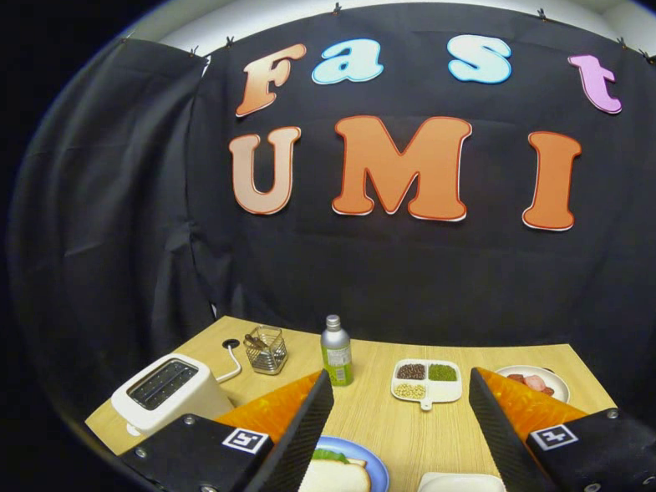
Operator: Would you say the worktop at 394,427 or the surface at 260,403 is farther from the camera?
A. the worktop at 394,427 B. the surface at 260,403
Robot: A.
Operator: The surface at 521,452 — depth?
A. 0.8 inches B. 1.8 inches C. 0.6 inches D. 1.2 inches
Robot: B.
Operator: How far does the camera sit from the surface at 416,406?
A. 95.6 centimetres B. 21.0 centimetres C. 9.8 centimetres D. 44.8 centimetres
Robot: D.
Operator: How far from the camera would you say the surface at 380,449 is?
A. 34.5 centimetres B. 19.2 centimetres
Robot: A.
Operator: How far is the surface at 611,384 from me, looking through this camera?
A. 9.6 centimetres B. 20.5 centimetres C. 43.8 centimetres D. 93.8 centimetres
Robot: C.
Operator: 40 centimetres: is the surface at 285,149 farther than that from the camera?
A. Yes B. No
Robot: A.
